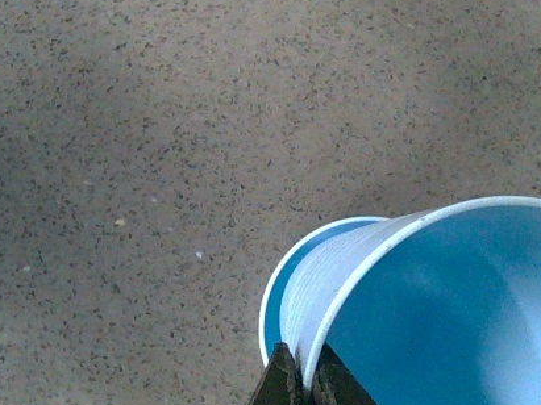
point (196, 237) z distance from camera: 25 cm
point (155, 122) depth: 26 cm
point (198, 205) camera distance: 25 cm
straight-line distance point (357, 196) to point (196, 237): 8 cm
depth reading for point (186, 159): 26 cm
